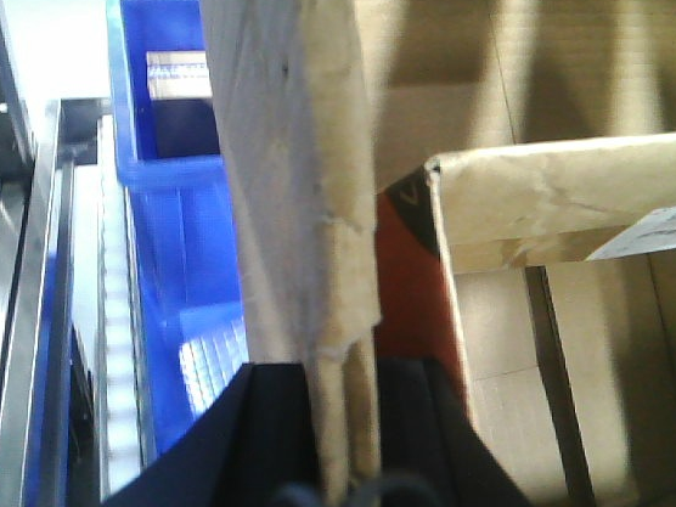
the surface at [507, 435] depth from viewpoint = 30.9cm
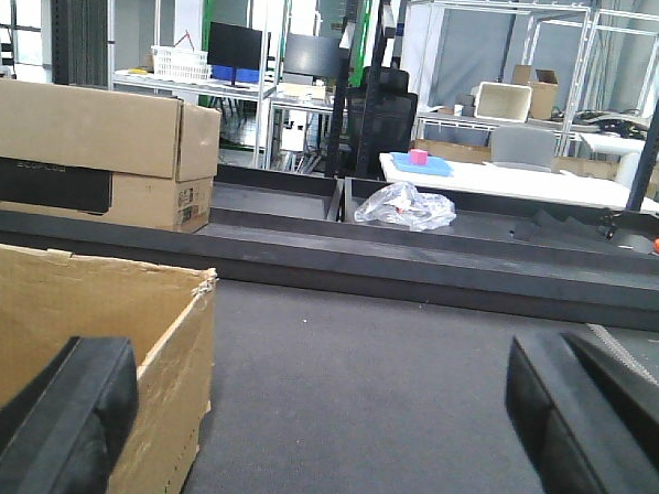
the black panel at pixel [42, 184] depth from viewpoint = 91.0cm
